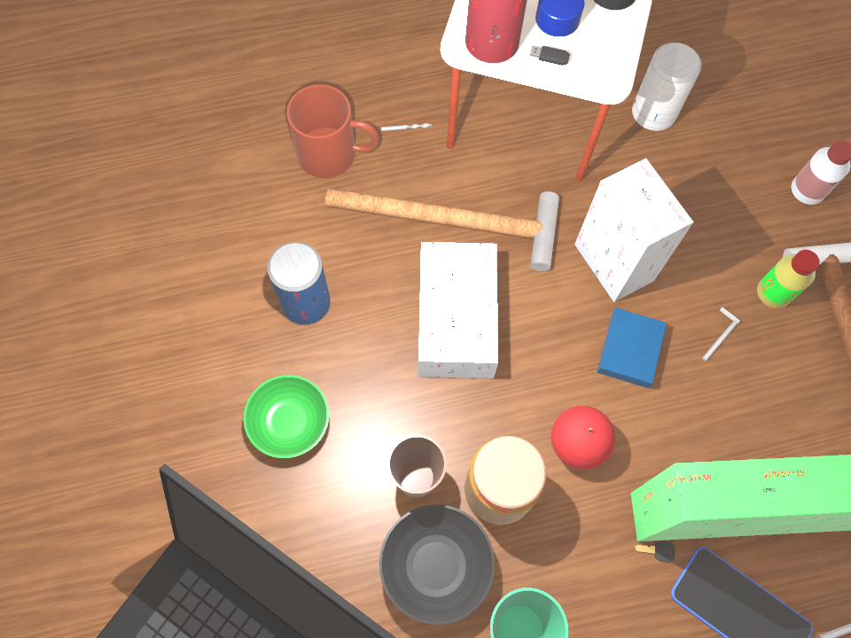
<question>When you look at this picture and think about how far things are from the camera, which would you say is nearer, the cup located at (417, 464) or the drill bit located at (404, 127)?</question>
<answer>cup</answer>
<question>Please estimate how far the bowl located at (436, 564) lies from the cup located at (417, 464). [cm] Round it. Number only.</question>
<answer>12</answer>
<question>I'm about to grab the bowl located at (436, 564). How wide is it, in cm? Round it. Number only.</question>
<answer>13</answer>
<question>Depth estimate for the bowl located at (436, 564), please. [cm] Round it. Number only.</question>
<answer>101</answer>
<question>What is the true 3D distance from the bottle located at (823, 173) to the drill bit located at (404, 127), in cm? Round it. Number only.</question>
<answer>58</answer>
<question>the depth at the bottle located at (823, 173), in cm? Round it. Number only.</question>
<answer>113</answer>
